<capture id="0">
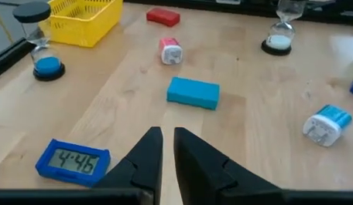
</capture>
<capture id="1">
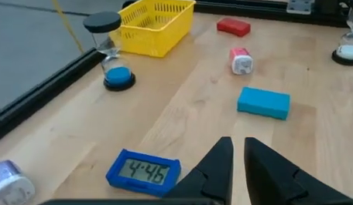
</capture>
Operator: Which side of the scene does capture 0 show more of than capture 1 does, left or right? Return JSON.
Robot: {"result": "right"}
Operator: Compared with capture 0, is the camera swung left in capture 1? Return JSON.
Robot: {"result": "yes"}
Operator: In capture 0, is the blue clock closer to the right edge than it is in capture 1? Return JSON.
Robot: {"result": "no"}
